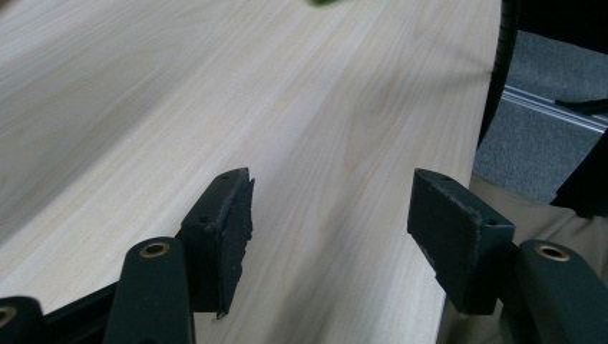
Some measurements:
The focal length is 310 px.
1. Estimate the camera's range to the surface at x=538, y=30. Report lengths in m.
About 1.212 metres from the camera.
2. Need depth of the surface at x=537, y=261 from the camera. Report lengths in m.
Roughly 0.062 metres.
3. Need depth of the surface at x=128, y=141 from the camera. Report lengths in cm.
I'd say 19.2 centimetres.
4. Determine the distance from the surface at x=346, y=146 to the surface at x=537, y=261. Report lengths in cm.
That's roughly 14.2 centimetres.
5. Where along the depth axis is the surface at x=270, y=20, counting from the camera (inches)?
Roughly 10.6 inches from the viewpoint.
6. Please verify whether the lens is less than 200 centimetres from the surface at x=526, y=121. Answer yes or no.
Yes.
